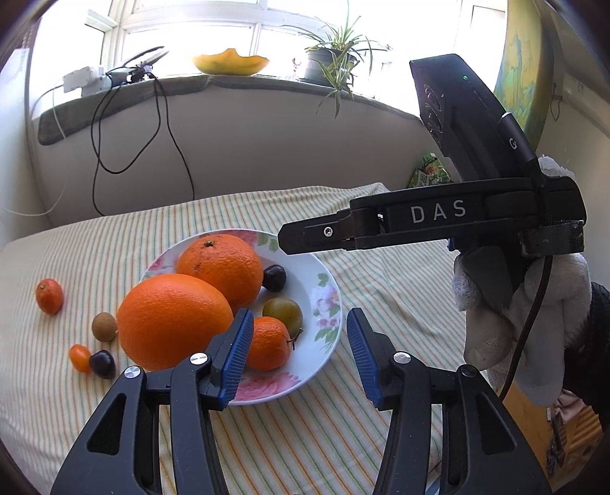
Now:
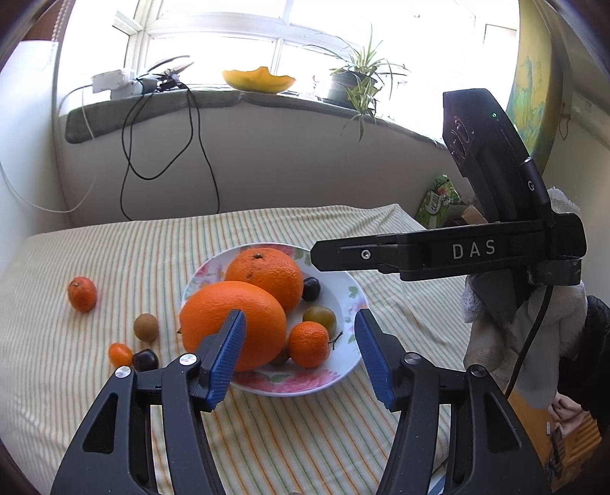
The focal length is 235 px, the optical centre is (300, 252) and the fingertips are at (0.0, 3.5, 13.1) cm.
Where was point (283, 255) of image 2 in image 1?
[239, 242]
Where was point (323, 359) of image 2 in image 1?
[282, 361]
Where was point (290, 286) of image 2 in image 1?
[243, 276]
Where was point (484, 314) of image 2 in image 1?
[480, 301]
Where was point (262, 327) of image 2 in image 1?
[195, 326]
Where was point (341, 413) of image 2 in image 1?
[309, 420]
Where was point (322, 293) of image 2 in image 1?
[288, 283]
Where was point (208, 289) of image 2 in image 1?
[143, 285]
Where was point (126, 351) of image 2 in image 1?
[84, 352]
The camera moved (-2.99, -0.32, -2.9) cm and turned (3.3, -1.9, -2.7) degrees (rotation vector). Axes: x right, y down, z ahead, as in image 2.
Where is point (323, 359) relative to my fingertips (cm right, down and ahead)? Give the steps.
In image 1: (282, 361)
Lens distortion: too large to triangulate
Estimated depth ≈ 17.3 cm
Right of the camera ≈ 1.8 cm
Down from the camera ≈ 8.6 cm
Offset = (right, down, depth) - fingertips = (1.8, 8.6, 17.3) - (0.0, 3.5, 13.1) = (1.8, 5.1, 4.2) cm
Would the fingertips close on that exact spot? no
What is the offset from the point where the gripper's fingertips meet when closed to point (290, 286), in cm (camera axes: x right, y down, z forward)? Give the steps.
In image 1: (243, 276)
Lens distortion: small
With the camera's turn undone = (243, 276) rotated by (-3.3, 1.9, 2.7) degrees = (249, 287)
Disparity in x = 249 - 290 = -41 px
Pixels from centre = 249 - 300 = -51 px
Depth = (focal length × move right - pixels from centre × move ahead) / disparity = (235 × (-2.99) - (-51) × (-2.9)) / (-41) = (-702.65 - 147.9) / (-41) = -850.55 / (-41) = 20.7 cm
Right of the camera = (x - centre x) × depth / focal length = (290 - 300) × 20.7 / 235 = -0.9 cm
Down from the camera = (y - centre y) × depth / focal length = (286 - 252) × 20.7 / 235 = 3.0 cm
Offset = (right, down, depth) - fingertips = (-0.9, 3.0, 20.7) - (0.0, 3.5, 13.1) = (-0.9, -0.5, 7.6) cm
Would the fingertips close on that exact spot? no
